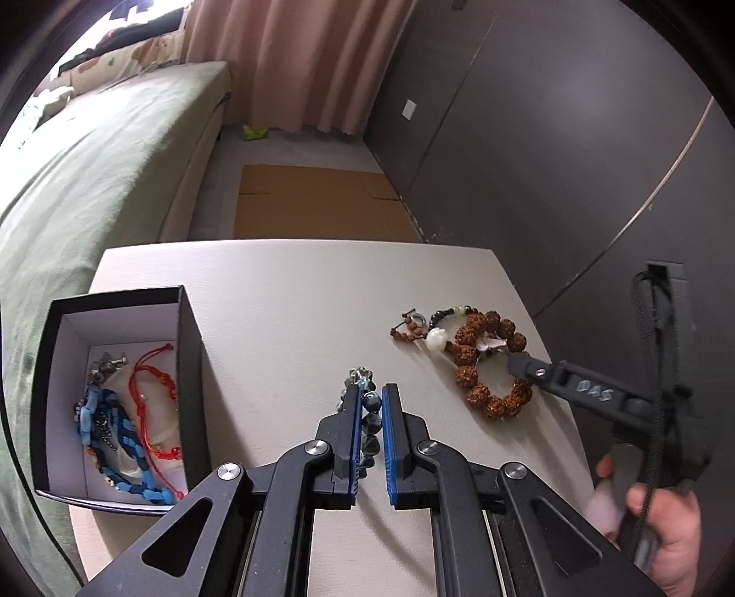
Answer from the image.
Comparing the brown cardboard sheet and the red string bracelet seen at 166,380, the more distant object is the brown cardboard sheet.
